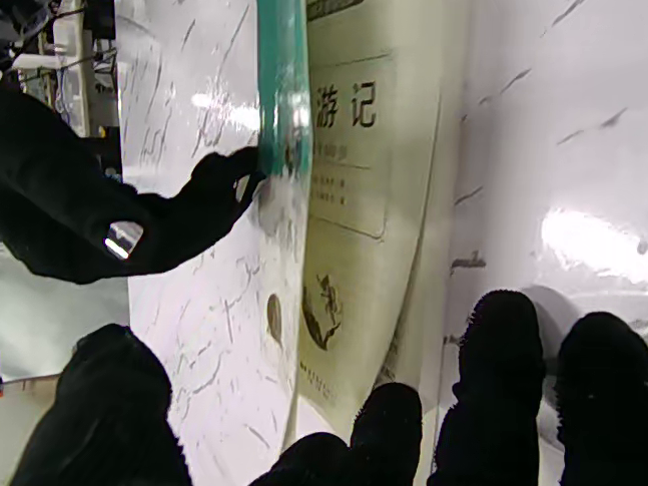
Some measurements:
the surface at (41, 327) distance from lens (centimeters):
219.0
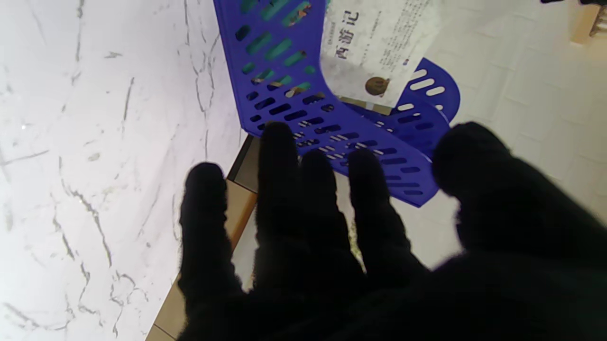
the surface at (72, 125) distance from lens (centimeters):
20.1
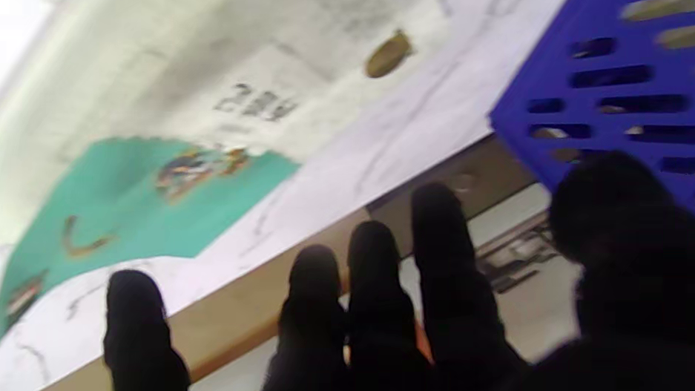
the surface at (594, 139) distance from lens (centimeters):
26.7
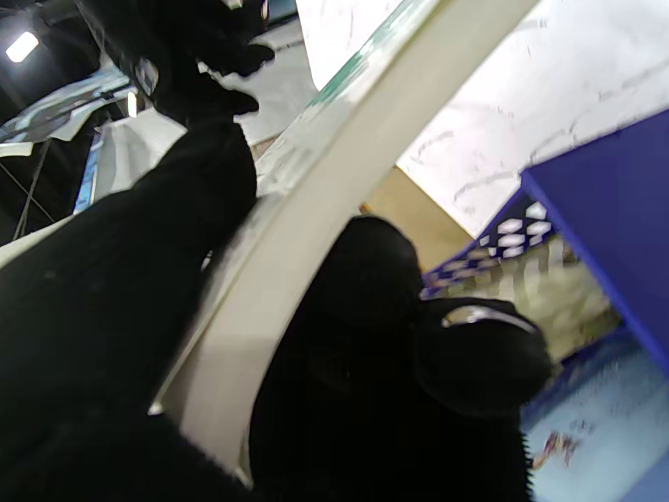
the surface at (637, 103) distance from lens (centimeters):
25.9
